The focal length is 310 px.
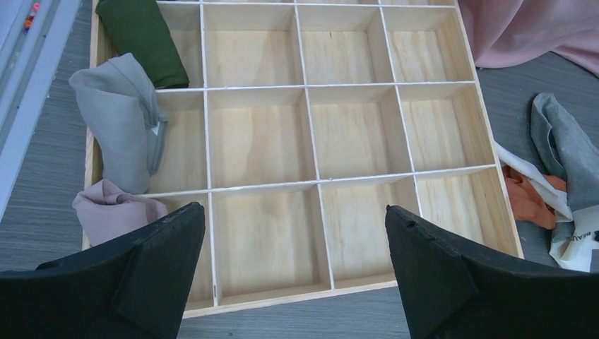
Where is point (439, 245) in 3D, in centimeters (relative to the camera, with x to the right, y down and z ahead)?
(4.2, 2.2, 9.1)

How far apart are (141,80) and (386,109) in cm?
27.6

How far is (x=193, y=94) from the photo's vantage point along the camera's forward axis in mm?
329

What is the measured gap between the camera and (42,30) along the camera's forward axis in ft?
1.131

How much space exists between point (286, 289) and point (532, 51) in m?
0.536

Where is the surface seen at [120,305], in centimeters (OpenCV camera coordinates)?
(-4.6, 3.5, 7.8)

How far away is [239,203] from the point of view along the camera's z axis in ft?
1.163

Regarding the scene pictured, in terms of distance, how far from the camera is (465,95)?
0.392 m

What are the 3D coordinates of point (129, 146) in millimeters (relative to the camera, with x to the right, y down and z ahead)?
(-153, -23, 274)

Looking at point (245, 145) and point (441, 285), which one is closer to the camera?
point (441, 285)

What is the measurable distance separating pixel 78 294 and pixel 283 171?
314 mm

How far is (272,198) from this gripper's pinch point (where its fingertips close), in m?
0.218

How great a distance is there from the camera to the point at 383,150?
1.272ft

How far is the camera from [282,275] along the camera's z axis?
0.349m

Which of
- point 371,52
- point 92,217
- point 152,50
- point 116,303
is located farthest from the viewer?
point 371,52

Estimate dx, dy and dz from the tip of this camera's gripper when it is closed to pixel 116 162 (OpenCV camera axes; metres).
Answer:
(-0.162, -0.026, 0.124)

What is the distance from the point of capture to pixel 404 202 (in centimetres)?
36.4

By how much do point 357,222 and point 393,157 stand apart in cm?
9.1

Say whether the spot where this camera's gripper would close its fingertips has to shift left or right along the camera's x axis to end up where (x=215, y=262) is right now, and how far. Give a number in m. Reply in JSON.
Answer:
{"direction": "left", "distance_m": 0.077}

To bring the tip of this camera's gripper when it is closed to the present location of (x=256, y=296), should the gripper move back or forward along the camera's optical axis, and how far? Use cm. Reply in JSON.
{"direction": "forward", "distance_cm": 15.8}

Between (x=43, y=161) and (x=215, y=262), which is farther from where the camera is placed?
(x=43, y=161)

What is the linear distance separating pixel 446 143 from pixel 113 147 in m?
0.383

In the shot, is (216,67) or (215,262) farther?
(216,67)

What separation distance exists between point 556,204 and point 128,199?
1.808 feet

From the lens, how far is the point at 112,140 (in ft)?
0.866

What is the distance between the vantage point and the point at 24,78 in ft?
1.074

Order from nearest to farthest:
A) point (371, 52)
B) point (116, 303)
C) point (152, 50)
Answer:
point (116, 303) < point (152, 50) < point (371, 52)
